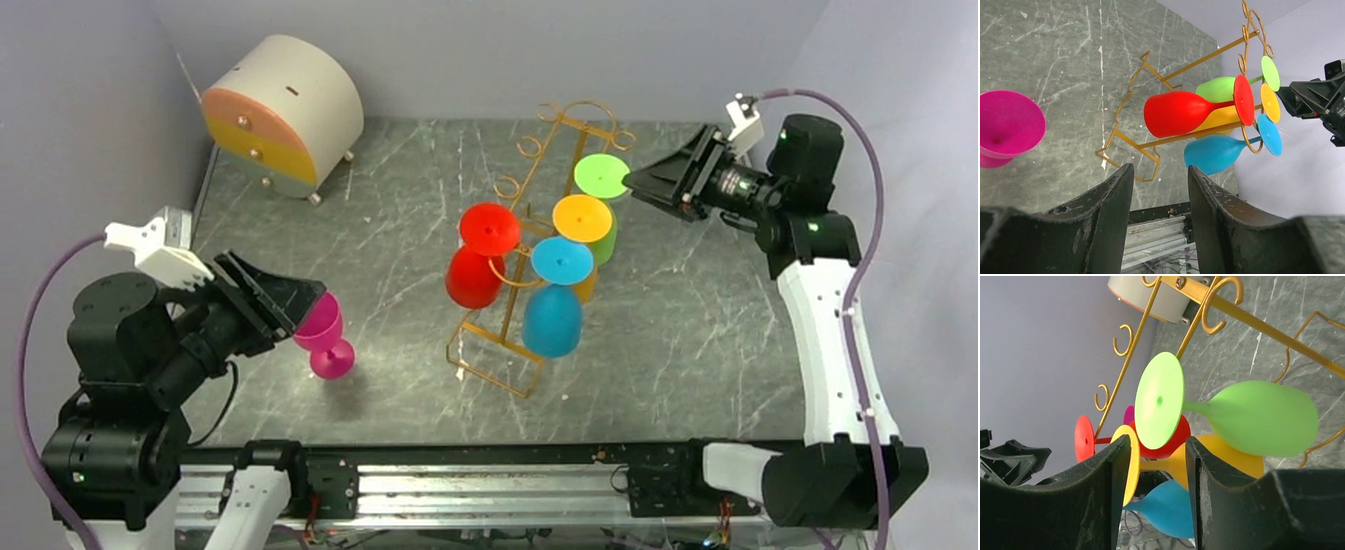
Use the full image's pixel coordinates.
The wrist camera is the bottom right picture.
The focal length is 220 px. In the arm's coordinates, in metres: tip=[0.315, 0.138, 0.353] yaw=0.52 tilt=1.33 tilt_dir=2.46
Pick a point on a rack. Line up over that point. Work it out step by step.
Rack: pixel (1254, 318)
Where the gripper would land: (1168, 437)
Gap right in the picture ≈ 0.013 m
Gap up in the picture ≈ 0.124 m
Picture right, in the arm's axes = (cos(yaw), sin(yaw)) = (cos(0.52), sin(0.52)) = (0.868, 0.497)
Picture up, in the arm's axes = (-sin(yaw), cos(yaw)) = (-0.497, 0.868)
Move = gap right × picture right + gap up × picture up = 0.013 × (0.868, 0.497) + 0.124 × (-0.497, 0.868) = (-0.050, 0.114) m
Target = tip + move = (0.315, 0.138) + (-0.050, 0.114) = (0.265, 0.252) m
Distance to move = √((-0.050)² + 0.114²) = 0.124 m
Already lined up (within 0.02 m)? 0.124 ≥ 0.02, so no
